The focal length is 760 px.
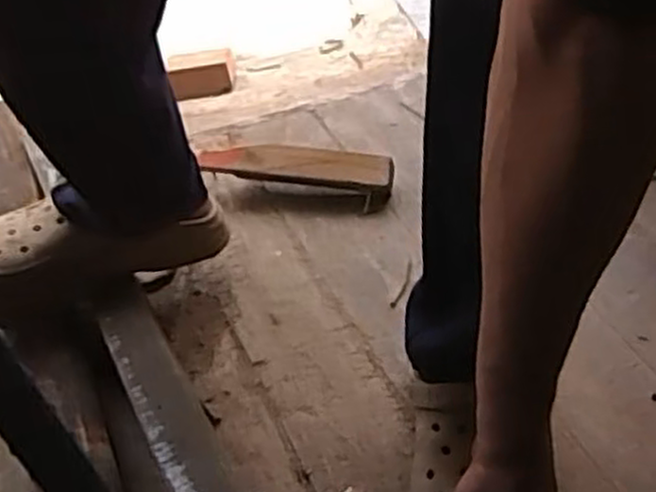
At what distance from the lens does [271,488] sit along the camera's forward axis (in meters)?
0.737

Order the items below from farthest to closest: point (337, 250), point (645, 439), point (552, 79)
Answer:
point (337, 250) → point (645, 439) → point (552, 79)

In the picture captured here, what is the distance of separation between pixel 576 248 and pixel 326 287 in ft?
2.073

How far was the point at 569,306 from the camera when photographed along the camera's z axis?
13.38 inches

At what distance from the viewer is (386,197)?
1.051 m

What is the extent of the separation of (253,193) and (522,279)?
78.5cm

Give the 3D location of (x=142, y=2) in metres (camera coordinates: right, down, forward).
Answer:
(-0.135, -0.185, 0.654)

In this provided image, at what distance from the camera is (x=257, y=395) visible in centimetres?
82.9

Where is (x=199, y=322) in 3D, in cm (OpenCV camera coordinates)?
(-14.2, 9.1, 92.4)

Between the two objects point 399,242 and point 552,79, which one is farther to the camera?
point 399,242

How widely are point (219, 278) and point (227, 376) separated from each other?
0.518 feet

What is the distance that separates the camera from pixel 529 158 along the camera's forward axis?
306mm

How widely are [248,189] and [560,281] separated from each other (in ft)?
2.625

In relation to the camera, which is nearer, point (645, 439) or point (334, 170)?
point (645, 439)

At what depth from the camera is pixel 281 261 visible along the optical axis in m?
0.980

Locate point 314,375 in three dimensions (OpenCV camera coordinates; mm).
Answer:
(-12, 141, 837)

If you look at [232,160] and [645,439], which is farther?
[232,160]

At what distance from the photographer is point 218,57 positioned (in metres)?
1.457

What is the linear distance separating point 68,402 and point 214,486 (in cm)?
19.2

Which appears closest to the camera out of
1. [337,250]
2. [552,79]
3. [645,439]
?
[552,79]

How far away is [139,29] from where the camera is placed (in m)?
0.665

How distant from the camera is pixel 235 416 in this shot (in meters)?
0.808

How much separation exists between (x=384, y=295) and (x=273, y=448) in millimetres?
239
